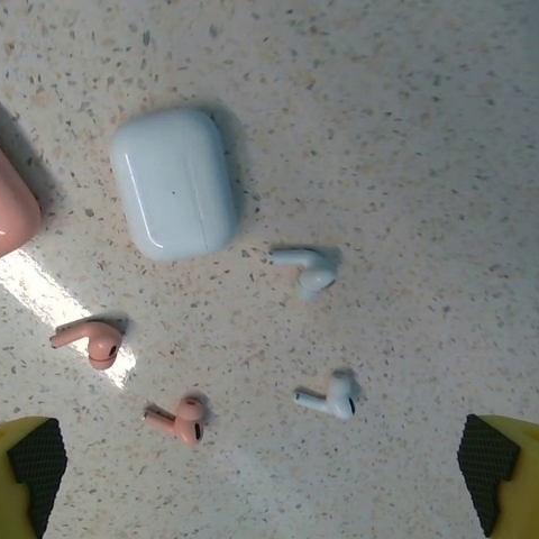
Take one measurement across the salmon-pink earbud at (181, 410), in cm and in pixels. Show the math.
Actual size: about 2.1 cm
Opposite edges: (170, 431), (189, 397)
Size in pixels = sqrt((189 - 170)^2 + (431 - 397)^2) = 39 px
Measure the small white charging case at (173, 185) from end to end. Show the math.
Actual size: about 5.8 cm
Opposite edges: (156, 114), (192, 258)
Size in pixels = sqrt((192 - 156)^2 + (258 - 114)^2) = 148 px
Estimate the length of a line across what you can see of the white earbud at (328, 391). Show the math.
Actual size: about 2.2 cm
Opposite edges: (322, 411), (335, 372)
Size in pixels = sqrt((335 - 322)^2 + (411 - 372)^2) = 41 px
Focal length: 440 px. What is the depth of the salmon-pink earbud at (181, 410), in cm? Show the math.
Distance from the camera = focal length * actual size / size in pixels = 440 * 2.1 / 39 = 23.7 cm
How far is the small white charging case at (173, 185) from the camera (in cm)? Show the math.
Distance from the camera = focal length * actual size / size in pixels = 440 * 5.8 / 148 = 17.2 cm
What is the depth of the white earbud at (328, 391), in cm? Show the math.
Distance from the camera = focal length * actual size / size in pixels = 440 * 2.2 / 41 = 23.6 cm
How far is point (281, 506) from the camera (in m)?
0.258
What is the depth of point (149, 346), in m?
0.214
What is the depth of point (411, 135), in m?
0.197
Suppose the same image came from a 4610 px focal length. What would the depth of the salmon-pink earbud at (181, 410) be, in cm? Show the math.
Distance from the camera = focal length * actual size / size in pixels = 4610 * 2.1 / 39 = 248.2 cm
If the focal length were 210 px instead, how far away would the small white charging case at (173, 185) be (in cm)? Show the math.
Distance from the camera = focal length * actual size / size in pixels = 210 * 5.8 / 148 = 8.2 cm
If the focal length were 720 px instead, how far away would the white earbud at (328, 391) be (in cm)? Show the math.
Distance from the camera = focal length * actual size / size in pixels = 720 * 2.2 / 41 = 38.6 cm
